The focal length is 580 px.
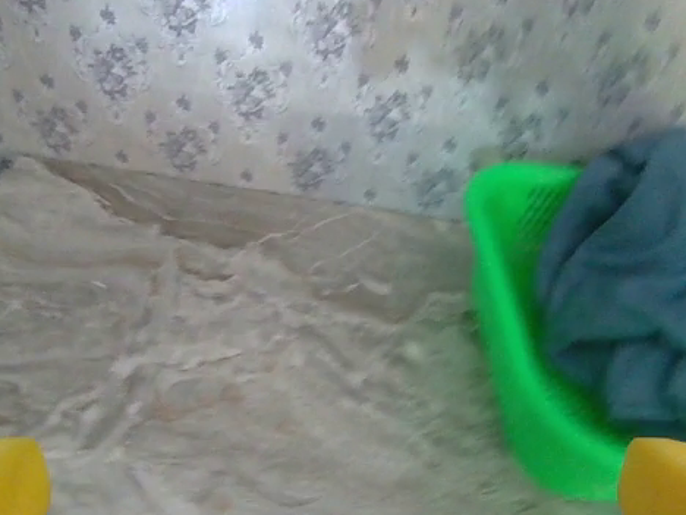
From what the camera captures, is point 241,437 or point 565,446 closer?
point 565,446

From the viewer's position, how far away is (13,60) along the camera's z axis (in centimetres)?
46.1

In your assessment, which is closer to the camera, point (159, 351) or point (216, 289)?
point (159, 351)

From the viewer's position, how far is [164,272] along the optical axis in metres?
0.444

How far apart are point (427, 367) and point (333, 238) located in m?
0.147

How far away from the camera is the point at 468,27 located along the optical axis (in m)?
0.435

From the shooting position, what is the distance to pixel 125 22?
0.438 metres

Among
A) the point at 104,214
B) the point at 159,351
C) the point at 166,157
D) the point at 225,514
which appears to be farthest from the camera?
the point at 166,157

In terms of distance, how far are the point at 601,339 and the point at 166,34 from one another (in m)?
0.394

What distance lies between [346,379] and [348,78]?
23.8 cm

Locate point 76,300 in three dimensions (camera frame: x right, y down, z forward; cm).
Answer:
(-19.3, 3.1, 41.0)

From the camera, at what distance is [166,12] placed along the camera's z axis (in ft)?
1.418

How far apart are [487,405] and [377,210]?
0.215 metres

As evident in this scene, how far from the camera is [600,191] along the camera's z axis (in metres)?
0.434

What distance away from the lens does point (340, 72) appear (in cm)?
46.2

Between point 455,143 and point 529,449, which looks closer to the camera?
point 529,449

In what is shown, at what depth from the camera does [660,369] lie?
0.385 m

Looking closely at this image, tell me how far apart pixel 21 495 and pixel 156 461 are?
10.66 inches

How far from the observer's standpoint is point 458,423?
393mm

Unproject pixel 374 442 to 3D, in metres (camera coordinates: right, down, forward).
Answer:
(0.020, 0.119, 0.371)

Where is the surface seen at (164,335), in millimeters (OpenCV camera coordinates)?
(-126, 55, 402)

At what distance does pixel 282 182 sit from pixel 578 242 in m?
0.260

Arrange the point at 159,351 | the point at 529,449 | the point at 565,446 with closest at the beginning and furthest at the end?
the point at 565,446 → the point at 529,449 → the point at 159,351
